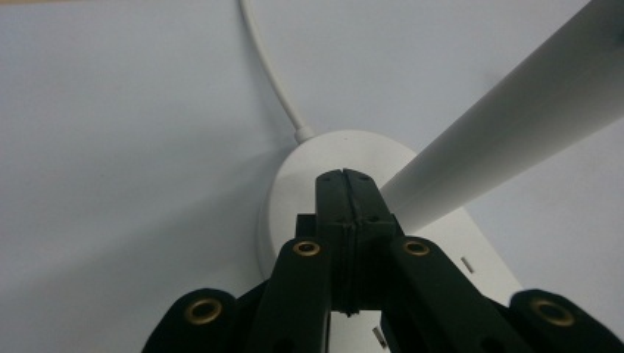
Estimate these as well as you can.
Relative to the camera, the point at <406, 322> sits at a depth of 6.4 cm.
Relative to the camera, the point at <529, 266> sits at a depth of 19.6 cm.
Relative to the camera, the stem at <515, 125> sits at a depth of 7.1 cm.
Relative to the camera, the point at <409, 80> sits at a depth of 24.4 cm.
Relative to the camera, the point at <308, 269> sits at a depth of 6.4 cm.
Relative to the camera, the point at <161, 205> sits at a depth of 14.4 cm.
